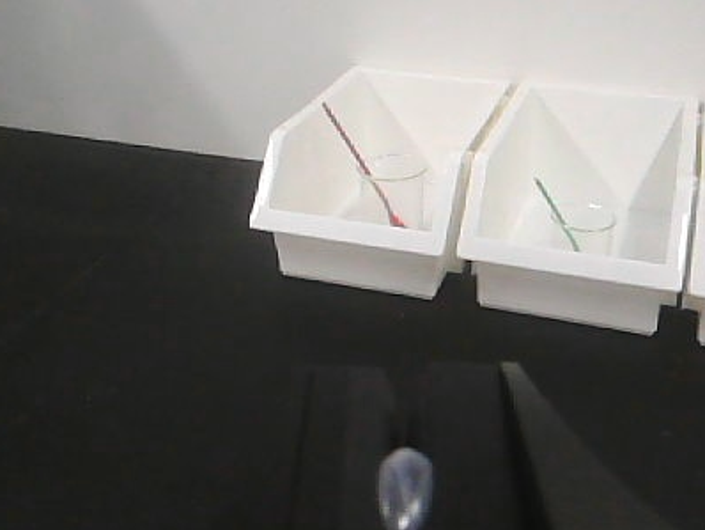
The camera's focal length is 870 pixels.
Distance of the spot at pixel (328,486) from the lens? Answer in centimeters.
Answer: approximately 9.3 cm
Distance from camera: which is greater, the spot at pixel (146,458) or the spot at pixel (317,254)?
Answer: the spot at pixel (317,254)
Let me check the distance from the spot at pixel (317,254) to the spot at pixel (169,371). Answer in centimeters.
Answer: approximately 14.3 cm
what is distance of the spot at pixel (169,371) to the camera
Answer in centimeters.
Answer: approximately 60.0 cm
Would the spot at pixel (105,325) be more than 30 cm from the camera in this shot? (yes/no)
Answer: yes
